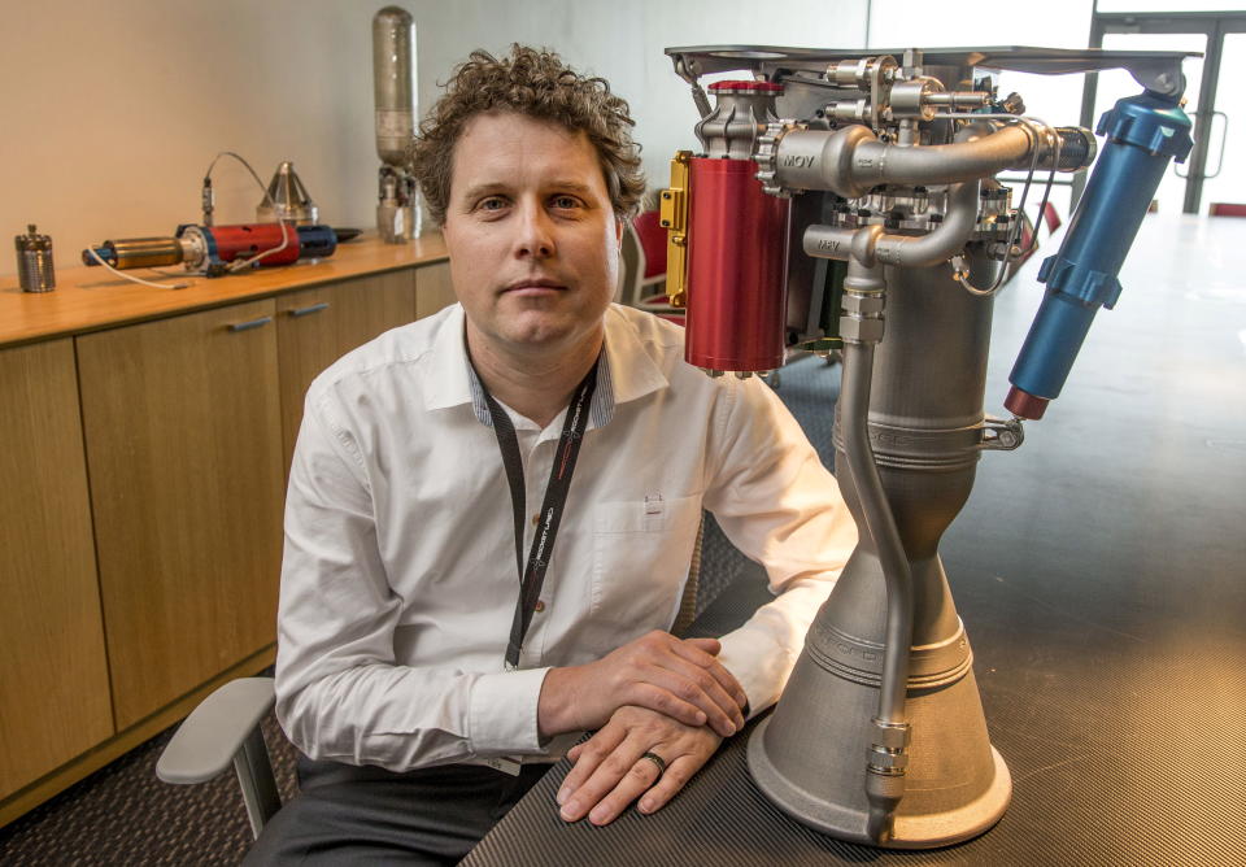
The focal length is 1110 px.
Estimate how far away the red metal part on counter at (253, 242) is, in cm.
271.1
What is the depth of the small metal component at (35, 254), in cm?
230.9
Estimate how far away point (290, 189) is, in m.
3.061
